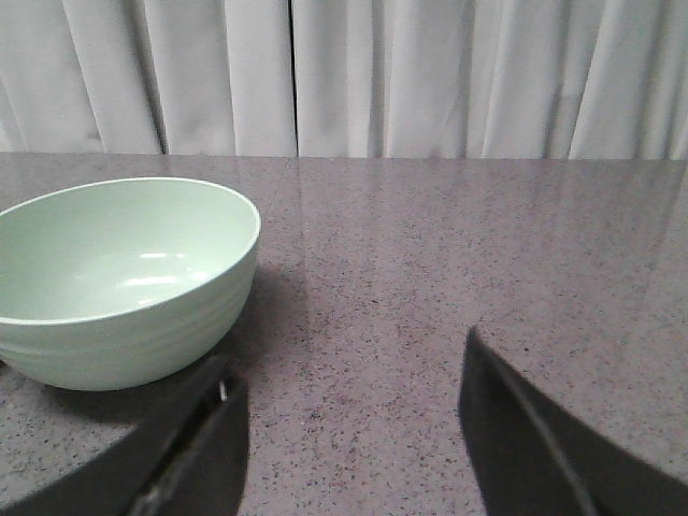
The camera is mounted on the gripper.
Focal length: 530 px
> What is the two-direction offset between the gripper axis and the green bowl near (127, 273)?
18.6 centimetres to the left; 10.9 centimetres down
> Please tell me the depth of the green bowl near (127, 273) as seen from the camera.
45.0 centimetres
